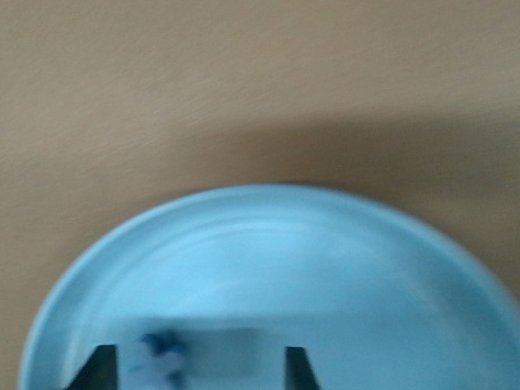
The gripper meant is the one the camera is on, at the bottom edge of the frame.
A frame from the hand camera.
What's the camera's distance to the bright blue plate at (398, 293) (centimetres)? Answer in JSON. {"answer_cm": 16.3}
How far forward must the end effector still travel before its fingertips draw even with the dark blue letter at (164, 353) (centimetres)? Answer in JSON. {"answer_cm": 1.3}
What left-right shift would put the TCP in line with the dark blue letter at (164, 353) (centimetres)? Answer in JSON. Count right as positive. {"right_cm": -1.6}
